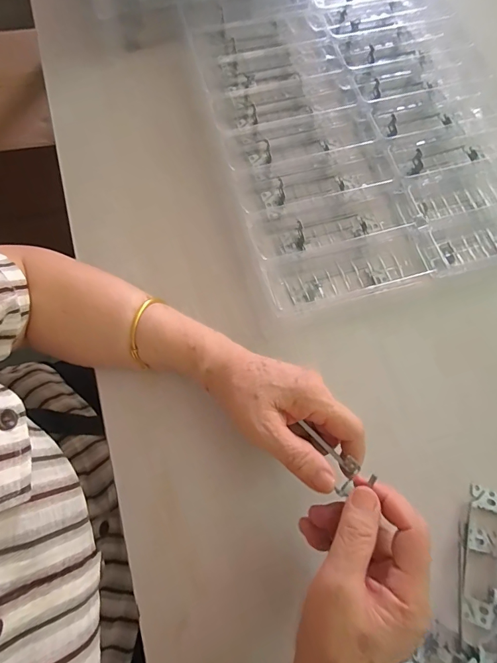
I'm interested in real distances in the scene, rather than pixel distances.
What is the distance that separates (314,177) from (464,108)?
0.694 ft

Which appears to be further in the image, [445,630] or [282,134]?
[282,134]

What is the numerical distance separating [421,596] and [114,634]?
12.08 inches

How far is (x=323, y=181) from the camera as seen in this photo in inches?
16.72

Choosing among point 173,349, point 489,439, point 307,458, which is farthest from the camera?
point 489,439

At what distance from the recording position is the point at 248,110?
1.446 ft

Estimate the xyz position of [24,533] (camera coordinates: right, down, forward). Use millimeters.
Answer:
(-132, 116, 229)

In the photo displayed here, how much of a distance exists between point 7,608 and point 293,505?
0.691 feet

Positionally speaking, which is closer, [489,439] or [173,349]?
[173,349]

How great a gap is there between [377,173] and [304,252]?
0.134m

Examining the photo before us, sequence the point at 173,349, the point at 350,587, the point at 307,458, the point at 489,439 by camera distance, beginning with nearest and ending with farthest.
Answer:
the point at 350,587
the point at 307,458
the point at 173,349
the point at 489,439

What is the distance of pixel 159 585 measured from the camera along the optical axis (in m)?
0.342

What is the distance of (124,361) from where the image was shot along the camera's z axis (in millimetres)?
366

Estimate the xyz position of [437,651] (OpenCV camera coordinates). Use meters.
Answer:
(0.145, 0.246, 0.336)

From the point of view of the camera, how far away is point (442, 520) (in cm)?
37.6

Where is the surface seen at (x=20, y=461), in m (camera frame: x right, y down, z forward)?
(-0.138, 0.077, 0.233)

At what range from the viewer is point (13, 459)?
0.758 ft

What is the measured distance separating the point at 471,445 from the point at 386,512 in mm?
160

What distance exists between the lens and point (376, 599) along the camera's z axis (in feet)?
0.870

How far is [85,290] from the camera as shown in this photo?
0.343 metres

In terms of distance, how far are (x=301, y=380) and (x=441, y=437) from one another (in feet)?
0.578

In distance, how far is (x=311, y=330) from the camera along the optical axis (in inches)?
15.88
